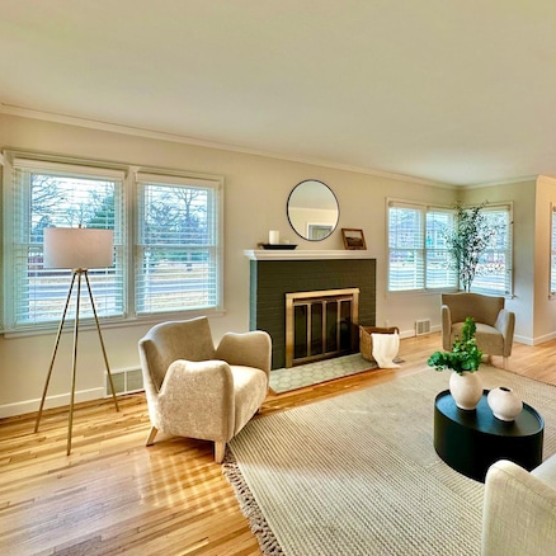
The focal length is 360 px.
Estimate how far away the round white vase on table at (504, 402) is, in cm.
214.1
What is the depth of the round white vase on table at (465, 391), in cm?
226.2
